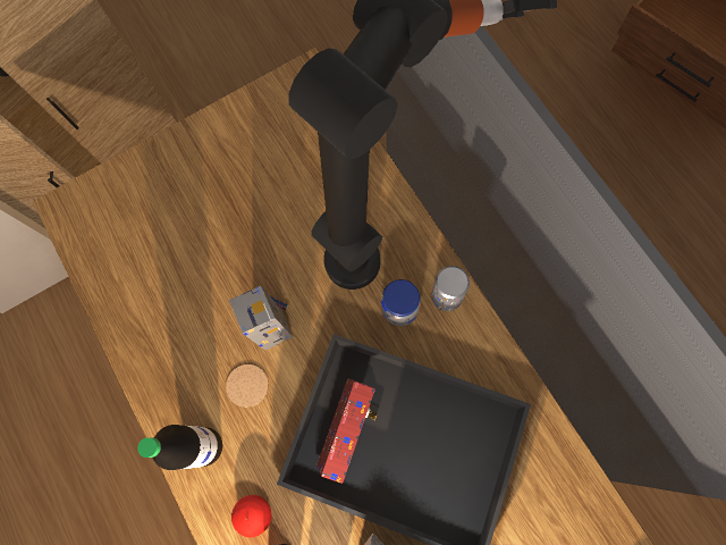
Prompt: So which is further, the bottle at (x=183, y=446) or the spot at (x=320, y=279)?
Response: the spot at (x=320, y=279)

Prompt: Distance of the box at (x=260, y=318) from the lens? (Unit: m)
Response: around 1.10m

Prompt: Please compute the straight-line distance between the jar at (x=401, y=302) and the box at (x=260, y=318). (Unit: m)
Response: around 0.28m

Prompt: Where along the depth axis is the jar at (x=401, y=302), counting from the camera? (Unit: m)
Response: around 1.20m

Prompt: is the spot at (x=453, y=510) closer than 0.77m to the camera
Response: no

